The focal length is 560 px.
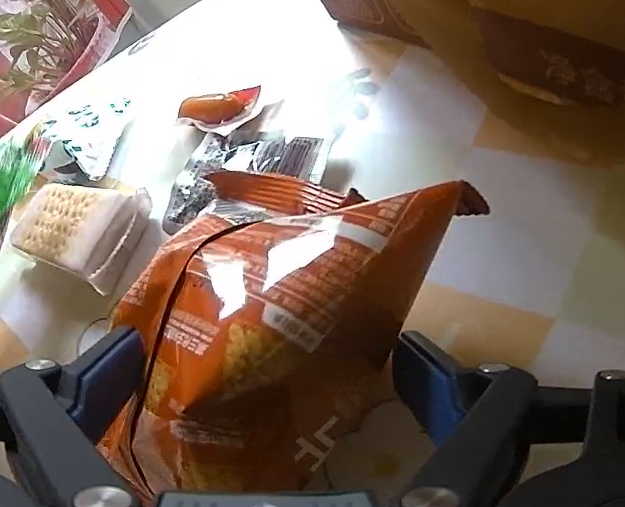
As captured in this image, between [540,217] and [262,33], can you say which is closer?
[540,217]

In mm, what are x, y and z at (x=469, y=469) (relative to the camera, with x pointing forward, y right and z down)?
(67, 21, 28)

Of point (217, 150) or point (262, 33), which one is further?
point (262, 33)

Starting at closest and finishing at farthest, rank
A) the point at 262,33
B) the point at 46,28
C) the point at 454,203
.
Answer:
1. the point at 454,203
2. the point at 262,33
3. the point at 46,28

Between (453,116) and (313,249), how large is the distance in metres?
0.127

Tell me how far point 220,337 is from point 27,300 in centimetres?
23.8

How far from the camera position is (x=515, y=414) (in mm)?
81

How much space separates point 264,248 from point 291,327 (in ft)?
0.069

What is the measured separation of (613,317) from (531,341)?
0.026 metres

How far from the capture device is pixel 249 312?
11.1cm

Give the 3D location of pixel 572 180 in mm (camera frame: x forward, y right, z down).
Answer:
(173, 88, -23)

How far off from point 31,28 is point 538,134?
1.192m

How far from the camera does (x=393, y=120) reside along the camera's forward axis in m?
0.232

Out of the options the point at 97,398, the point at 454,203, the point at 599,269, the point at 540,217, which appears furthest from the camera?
the point at 540,217

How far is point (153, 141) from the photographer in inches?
12.41

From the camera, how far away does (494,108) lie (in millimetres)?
199

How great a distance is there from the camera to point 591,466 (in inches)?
2.46

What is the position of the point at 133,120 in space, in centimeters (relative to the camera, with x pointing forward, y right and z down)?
(34.1, -11.5, -8.5)

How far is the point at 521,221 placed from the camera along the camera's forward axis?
0.581 feet

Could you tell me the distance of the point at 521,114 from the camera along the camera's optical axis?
19.1 centimetres

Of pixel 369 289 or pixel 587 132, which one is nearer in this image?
pixel 369 289

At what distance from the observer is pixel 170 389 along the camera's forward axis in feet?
0.372
